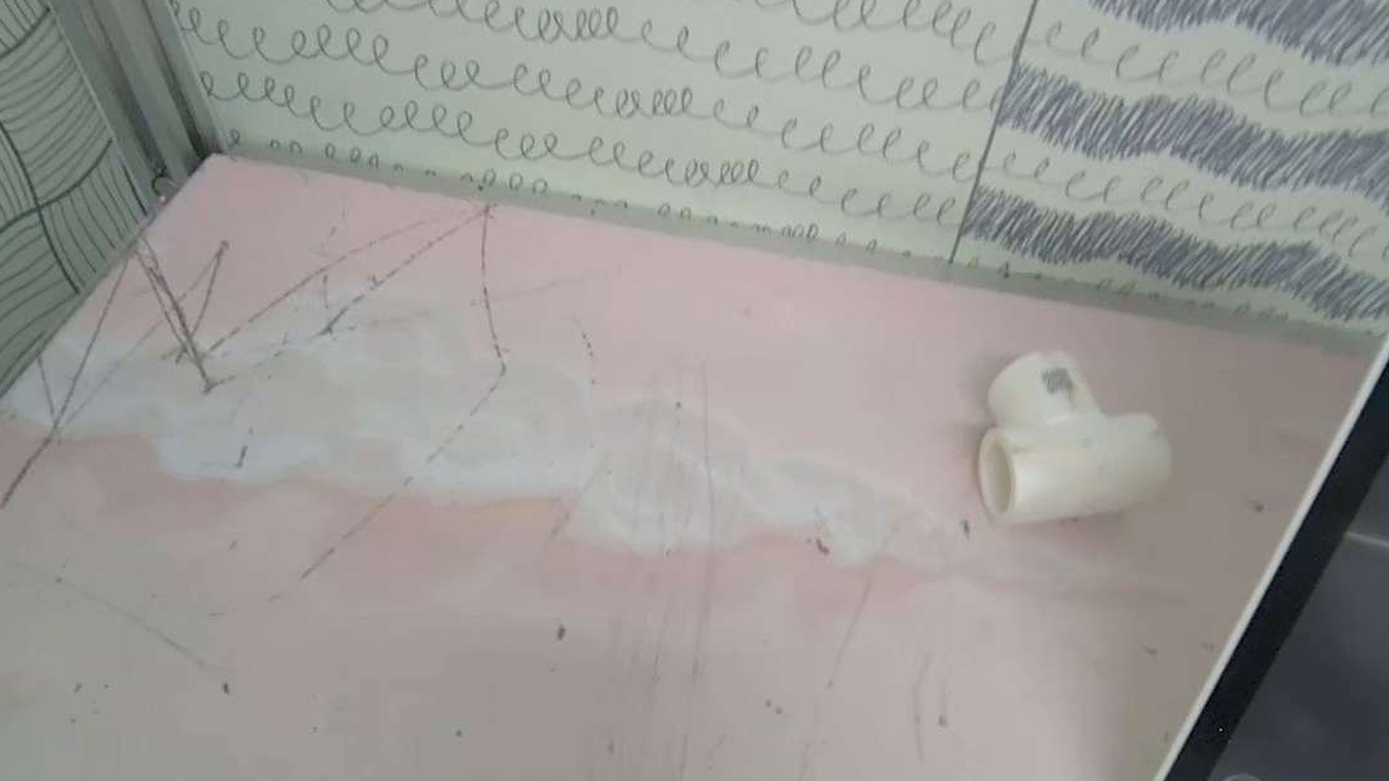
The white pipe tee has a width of 65 millimetres.
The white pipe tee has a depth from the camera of 304 millimetres.
